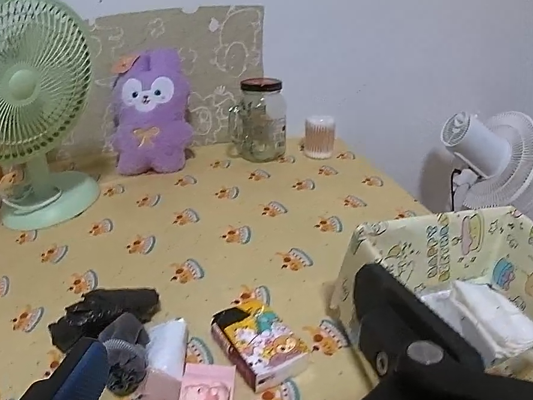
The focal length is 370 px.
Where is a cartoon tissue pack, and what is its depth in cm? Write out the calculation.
Location: (260, 343)
Opposite edges: (232, 361), (283, 323)
Size in the image = √((283 − 232)² + (361 − 323)²) = 64 px
Actual size ≈ 5.1 cm
Distance = focal length × actual size ÷ size in the image = 370 × 5.1 ÷ 64 = 29.5 cm
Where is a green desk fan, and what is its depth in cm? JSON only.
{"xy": [17, 99], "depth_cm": 33.9}
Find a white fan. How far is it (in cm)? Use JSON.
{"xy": [503, 159], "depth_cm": 67.7}
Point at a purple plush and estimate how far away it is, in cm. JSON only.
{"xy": [149, 117], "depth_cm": 56.6}
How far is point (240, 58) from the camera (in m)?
0.65
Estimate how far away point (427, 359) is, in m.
0.06
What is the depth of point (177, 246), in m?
0.43
